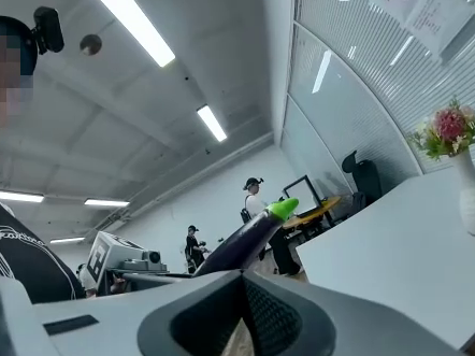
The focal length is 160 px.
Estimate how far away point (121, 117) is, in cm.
256.3
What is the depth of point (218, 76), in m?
2.78
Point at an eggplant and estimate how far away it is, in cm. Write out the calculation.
Pixel: (243, 232)
Endpoints: (238, 229), (260, 251)
Apparent size = √((260 − 238)² + (251 − 229)²) = 31 px
Physical size ≈ 3.0 cm
Depth = focal length × physical size / apparent size = 160 × 3.0 / 31 = 15.5 cm
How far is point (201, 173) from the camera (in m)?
4.62
